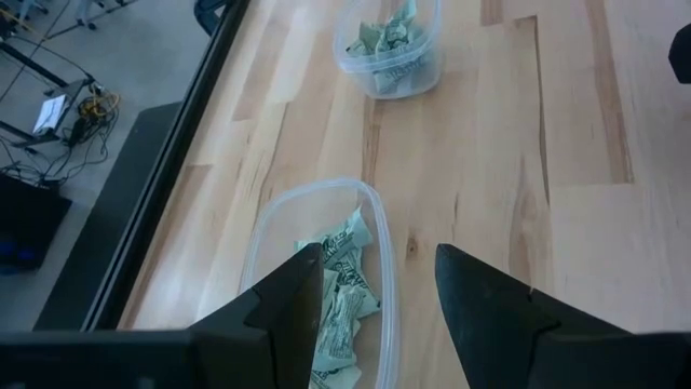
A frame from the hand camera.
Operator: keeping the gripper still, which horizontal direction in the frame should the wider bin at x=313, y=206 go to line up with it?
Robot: Right
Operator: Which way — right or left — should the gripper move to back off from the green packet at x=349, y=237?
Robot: Right
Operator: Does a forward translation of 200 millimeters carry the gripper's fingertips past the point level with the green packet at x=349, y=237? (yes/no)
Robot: Yes
